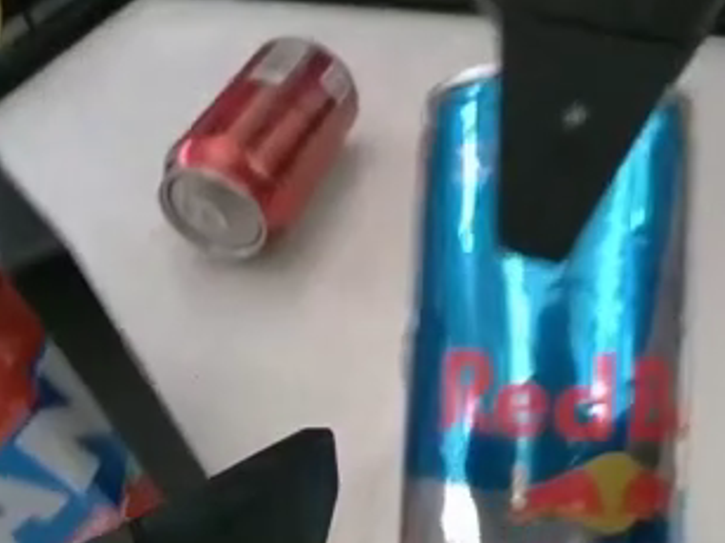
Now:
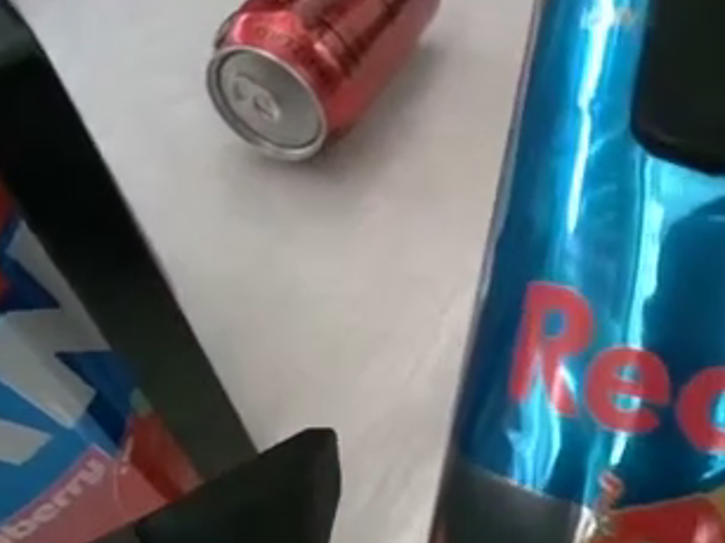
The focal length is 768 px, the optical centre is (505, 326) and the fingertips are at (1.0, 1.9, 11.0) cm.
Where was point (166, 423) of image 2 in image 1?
[154, 481]
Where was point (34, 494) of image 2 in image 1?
[58, 541]
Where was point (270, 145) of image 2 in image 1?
[219, 248]
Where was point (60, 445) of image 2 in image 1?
[76, 503]
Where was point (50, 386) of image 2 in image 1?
[70, 461]
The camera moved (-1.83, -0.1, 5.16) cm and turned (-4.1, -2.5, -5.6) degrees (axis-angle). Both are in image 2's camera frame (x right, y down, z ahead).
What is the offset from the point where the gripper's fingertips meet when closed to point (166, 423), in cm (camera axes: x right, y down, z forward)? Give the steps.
Same point in image 1: (154, 481)
Lens distortion: small
Without the rotation = (154, 481) rotated by (4.1, 2.5, 5.6) degrees = (187, 390)
Shift in y = 390 - 423 = -33 px
Pixels from centre = 390 - 326 = 64 px
Depth = (focal length * move down - pixels from centre * move ahead) / shift = (768 * (-0.1) - 64 * 5.16) / (-33) = (-76.8 - 330.24) / (-33) = -407.04 / (-33) = 12.3 cm
Right of the camera = (x - centre x) * depth / focal length = (166 - 505) * 12.3 / 768 = -5.4 cm
Down from the camera = (y - centre y) * depth / focal length = (423 - 326) * 12.3 / 768 = 1.6 cm
Offset = (right, down, depth) - fingertips = (-5.4, 1.6, 12.3) - (1.0, 1.9, 11.0) = (-6.4, -0.3, 1.3) cm
Is that point where the fingertips would close? no
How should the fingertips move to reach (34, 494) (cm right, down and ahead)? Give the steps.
Same point in image 1: (58, 541)
Lens distortion: small
Without the rotation = (58, 541) rotated by (4.1, 2.5, 5.6) degrees = (93, 437)
Shift in x = 93 - 34 = 59 px
Pixels from centre = 93 - 505 = -412 px
Depth = (focal length * move right - pixels from centre * move ahead) / shift = (768 * (-1.83) - (-412) * 5.16) / 59 = (-1405.44 - (-2125.92)) / 59 = 720.48 / 59 = 12.2 cm
Right of the camera = (x - centre x) * depth / focal length = (34 - 505) * 12.2 / 768 = -7.5 cm
Down from the camera = (y - centre y) * depth / focal length = (494 - 326) * 12.2 / 768 = 2.7 cm
Offset = (right, down, depth) - fingertips = (-7.5, 2.7, 12.2) - (1.0, 1.9, 11.0) = (-8.5, 0.8, 1.2) cm
Is that point where the fingertips would close? no
